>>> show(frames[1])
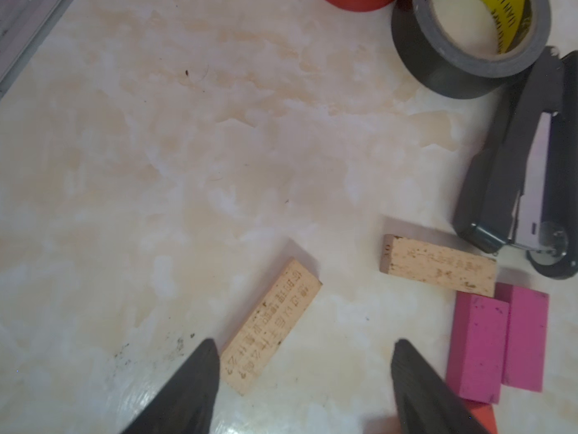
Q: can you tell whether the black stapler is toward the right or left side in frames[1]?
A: Right.
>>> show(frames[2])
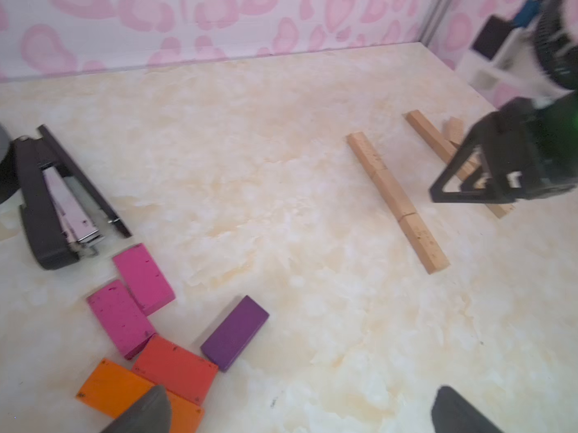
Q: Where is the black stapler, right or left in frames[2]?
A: Left.
